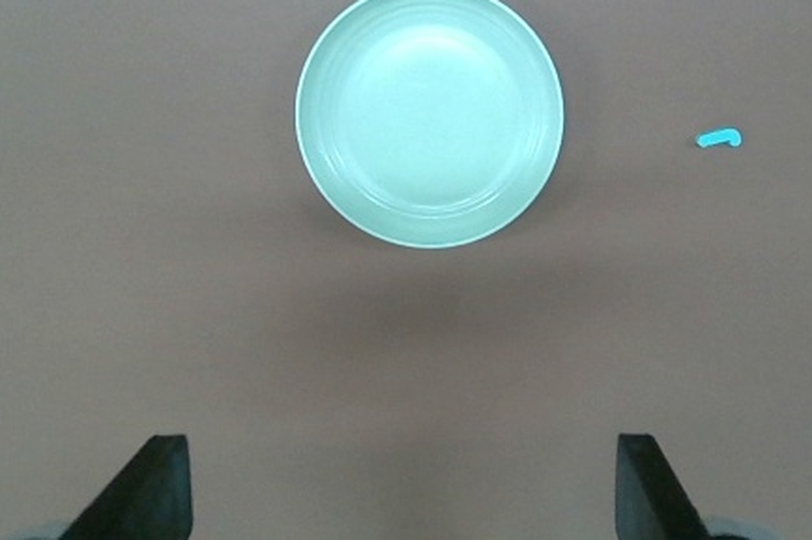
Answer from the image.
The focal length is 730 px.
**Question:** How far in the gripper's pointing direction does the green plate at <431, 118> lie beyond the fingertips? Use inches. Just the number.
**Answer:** 15.6

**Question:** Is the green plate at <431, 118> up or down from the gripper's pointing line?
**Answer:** up

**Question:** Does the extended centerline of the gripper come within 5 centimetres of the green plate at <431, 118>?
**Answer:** no

